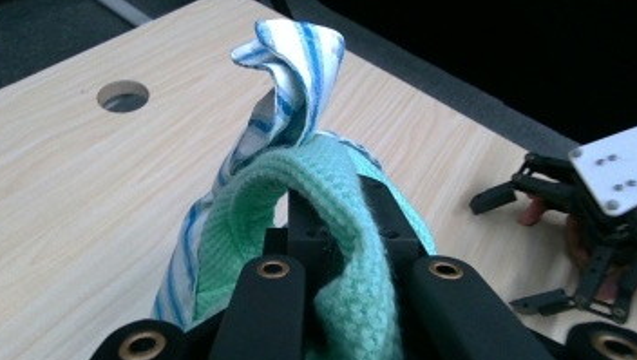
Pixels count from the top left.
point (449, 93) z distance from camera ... 145.1 cm
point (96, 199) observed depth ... 31.1 cm
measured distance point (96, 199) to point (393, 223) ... 29.7 cm
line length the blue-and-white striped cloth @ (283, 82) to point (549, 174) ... 32.7 cm
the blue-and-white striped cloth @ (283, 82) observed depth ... 10.5 cm
